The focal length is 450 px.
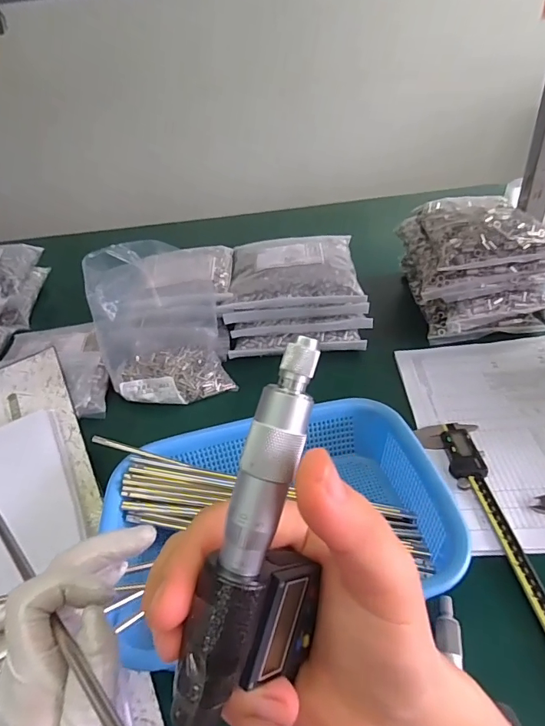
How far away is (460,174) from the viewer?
1112mm

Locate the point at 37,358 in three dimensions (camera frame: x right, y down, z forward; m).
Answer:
(-0.323, -0.007, 0.622)

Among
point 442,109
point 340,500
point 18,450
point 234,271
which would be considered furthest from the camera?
point 442,109

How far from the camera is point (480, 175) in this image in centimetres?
109.1

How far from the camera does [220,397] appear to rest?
634 mm

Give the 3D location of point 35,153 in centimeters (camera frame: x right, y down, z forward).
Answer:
(-84.7, -74.8, 162.0)

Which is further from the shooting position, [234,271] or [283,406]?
[234,271]

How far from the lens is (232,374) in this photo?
654 mm

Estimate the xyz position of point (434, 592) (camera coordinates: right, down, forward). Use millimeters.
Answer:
(115, 164, 323)

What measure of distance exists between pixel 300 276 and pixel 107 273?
0.245 metres

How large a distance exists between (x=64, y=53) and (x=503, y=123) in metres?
1.396

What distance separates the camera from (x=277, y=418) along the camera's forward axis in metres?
0.142

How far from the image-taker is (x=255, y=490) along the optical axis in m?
0.142

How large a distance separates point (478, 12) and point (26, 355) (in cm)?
114.7

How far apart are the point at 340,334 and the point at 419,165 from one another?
0.742m

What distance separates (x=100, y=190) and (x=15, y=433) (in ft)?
5.046

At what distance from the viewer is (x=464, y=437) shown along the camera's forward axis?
0.484m

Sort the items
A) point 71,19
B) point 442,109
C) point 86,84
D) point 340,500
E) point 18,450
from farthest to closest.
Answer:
point 86,84
point 71,19
point 442,109
point 18,450
point 340,500

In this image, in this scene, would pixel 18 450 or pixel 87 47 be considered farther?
pixel 87 47

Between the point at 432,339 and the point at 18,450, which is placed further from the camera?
the point at 432,339

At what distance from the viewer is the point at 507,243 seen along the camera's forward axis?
55.1 centimetres

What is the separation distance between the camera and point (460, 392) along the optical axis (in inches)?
21.94

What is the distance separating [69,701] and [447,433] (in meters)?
0.415
